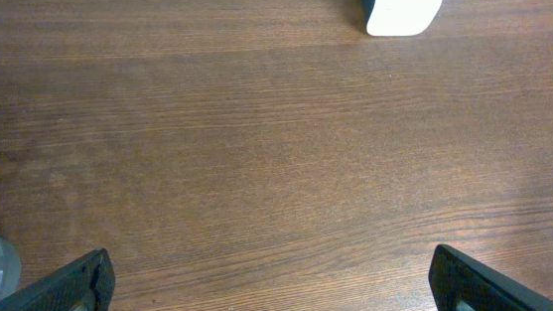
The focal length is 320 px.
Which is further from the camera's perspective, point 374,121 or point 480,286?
point 374,121

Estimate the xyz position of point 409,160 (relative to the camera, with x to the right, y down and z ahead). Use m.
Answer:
(0.160, 0.006, 0.388)

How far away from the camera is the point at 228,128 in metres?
0.37

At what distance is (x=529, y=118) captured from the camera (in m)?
0.43

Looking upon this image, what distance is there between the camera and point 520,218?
38.1 cm

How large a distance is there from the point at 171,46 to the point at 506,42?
0.48m

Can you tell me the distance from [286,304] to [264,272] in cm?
3.7

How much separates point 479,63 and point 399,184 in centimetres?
23.2

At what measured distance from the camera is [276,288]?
12.71 inches

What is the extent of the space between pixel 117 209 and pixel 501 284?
0.34m

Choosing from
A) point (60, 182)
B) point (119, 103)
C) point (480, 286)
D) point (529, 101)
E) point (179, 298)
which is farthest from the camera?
point (529, 101)

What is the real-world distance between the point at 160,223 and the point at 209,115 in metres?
0.13

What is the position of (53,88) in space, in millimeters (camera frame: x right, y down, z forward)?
(-257, -77, 365)

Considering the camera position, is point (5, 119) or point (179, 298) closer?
point (179, 298)

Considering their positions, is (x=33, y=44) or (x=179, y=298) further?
(x=33, y=44)

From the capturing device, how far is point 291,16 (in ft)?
1.44

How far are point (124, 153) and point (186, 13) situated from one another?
0.669ft

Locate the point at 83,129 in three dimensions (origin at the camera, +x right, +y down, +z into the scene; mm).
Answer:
(-214, -29, 354)

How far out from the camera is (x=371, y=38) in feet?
1.46

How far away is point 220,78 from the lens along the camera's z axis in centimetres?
39.4

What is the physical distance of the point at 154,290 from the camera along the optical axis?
0.31 m

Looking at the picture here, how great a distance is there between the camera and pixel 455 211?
37.4 centimetres

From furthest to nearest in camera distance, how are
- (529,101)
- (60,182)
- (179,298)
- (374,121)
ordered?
(529,101)
(374,121)
(60,182)
(179,298)
